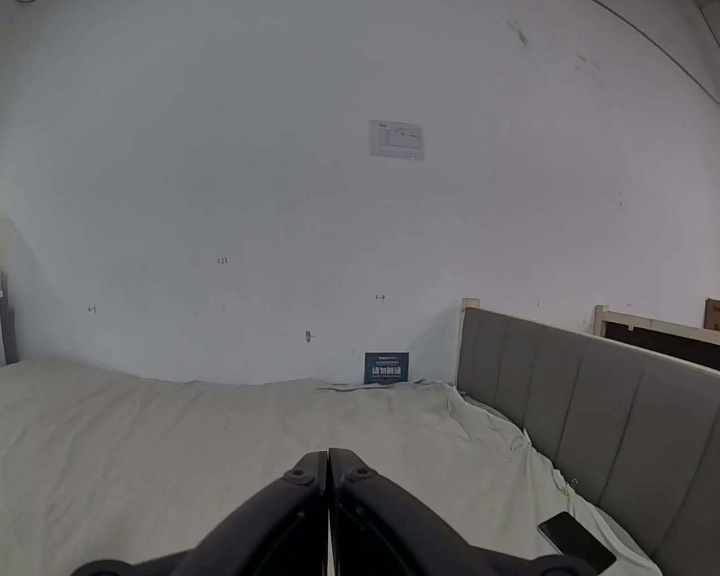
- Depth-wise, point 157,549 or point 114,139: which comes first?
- point 157,549
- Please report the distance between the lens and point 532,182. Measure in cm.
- 130.5 cm
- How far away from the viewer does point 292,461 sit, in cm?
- 60.9 cm
